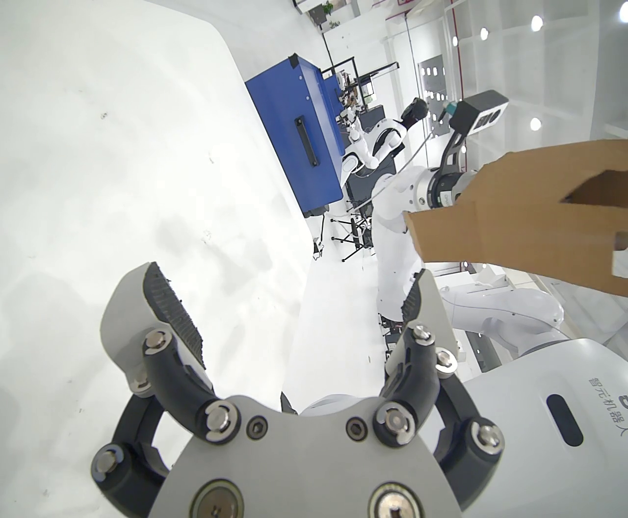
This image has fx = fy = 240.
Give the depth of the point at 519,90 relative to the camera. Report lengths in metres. around 4.13 meters
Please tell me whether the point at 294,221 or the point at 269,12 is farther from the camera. the point at 269,12
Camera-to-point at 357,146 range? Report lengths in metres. around 2.12 meters
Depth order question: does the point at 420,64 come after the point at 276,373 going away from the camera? yes
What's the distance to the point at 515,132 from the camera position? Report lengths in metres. around 4.60 meters
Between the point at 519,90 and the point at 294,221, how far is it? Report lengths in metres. around 6.35 meters
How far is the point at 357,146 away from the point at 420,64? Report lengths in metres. around 5.83 meters
